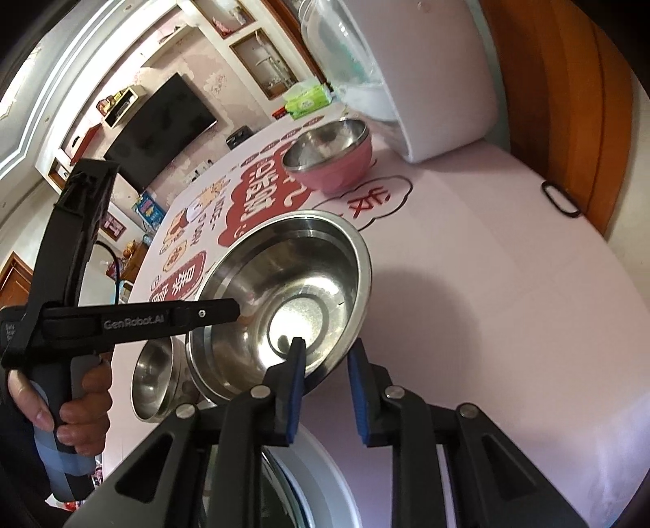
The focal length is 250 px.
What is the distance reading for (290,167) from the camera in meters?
0.290

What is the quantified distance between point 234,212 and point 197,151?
77.02 inches

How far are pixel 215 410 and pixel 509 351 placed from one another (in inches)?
6.72

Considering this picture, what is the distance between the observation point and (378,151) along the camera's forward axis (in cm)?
32.8

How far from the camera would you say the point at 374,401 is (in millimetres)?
76

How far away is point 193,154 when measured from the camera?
180.5cm

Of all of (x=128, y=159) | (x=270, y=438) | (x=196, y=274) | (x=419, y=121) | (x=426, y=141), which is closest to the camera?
(x=270, y=438)

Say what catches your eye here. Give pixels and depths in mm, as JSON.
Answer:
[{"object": "white plate", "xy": [326, 479], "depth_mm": 122}, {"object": "TV", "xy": [163, 126], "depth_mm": 1469}, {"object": "green tissue pack", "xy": [309, 99], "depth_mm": 596}, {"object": "small bowl", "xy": [157, 380], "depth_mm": 227}]

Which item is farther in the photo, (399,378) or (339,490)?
(399,378)

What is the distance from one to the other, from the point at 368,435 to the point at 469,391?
0.104m

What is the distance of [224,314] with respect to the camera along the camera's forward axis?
0.553ft

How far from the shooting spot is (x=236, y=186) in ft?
1.720

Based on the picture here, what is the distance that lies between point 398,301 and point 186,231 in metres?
0.551

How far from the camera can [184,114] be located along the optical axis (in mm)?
1466

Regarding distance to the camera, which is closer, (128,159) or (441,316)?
(441,316)

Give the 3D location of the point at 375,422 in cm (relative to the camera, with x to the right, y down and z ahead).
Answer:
(1.6, 4.5, 6.9)

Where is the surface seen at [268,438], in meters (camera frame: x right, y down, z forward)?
(-0.019, 0.052, 0.067)

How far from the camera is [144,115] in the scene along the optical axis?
4.343 feet
